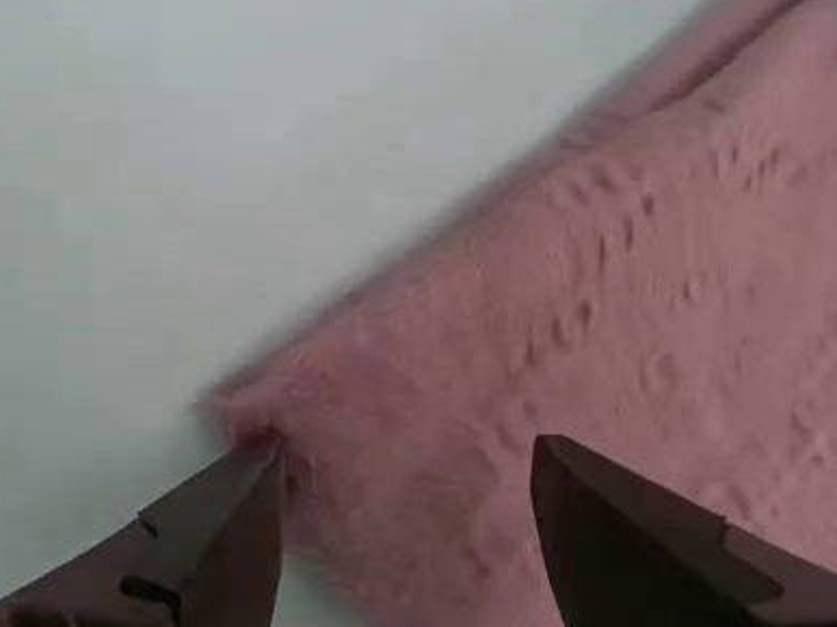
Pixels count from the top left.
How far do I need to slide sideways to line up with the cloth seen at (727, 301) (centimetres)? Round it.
Right 7 cm

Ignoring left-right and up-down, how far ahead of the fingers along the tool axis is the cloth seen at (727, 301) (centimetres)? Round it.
Approximately 4 cm

